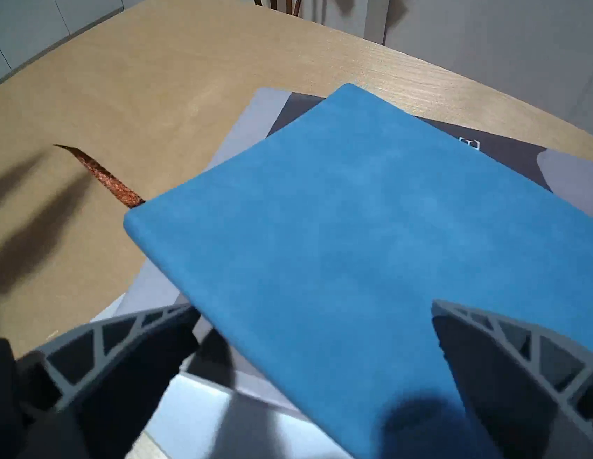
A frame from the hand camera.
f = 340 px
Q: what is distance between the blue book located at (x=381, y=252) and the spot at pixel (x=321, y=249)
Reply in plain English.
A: Roughly 22 millimeters in a straight line.
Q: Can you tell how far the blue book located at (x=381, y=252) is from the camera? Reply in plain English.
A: 127 millimeters.
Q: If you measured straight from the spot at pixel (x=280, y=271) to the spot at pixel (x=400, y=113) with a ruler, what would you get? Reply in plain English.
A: I get 111 millimeters.
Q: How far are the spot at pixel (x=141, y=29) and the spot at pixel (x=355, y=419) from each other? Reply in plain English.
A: Close to 465 millimeters.
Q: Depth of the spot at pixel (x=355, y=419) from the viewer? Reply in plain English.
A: Approximately 96 millimeters.
